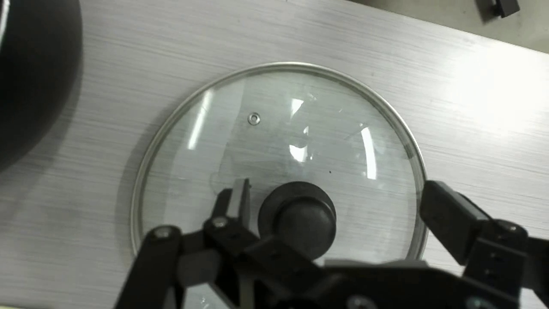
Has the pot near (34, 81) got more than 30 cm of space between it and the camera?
No.

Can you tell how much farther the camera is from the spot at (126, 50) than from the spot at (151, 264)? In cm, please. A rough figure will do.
About 15 cm.

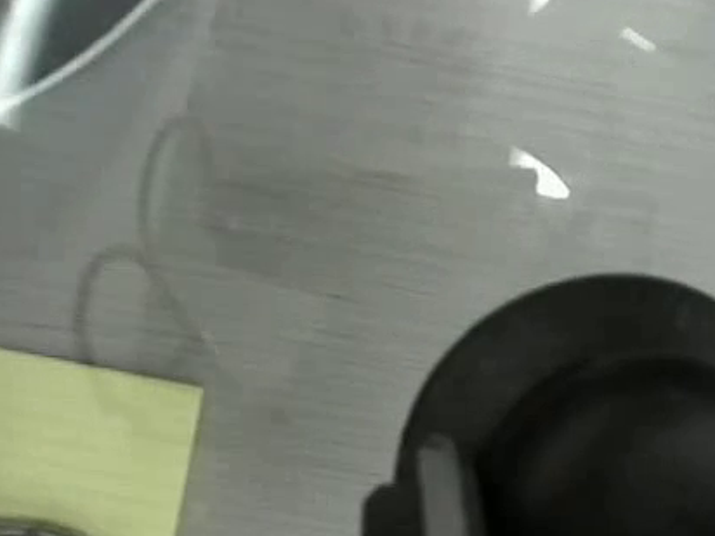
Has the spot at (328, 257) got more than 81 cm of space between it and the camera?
No.

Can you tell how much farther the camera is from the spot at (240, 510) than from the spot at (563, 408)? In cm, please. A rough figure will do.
About 29 cm.

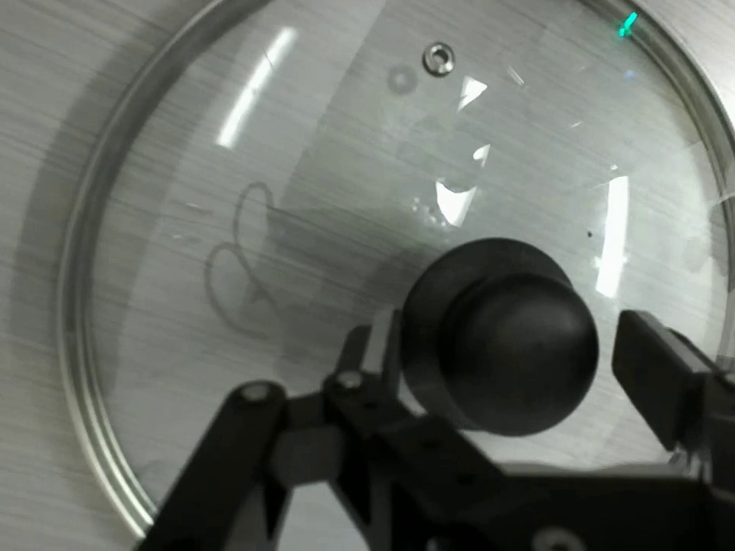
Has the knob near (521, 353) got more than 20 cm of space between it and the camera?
No.

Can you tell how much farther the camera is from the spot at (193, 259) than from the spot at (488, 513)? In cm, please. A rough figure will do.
About 10 cm.

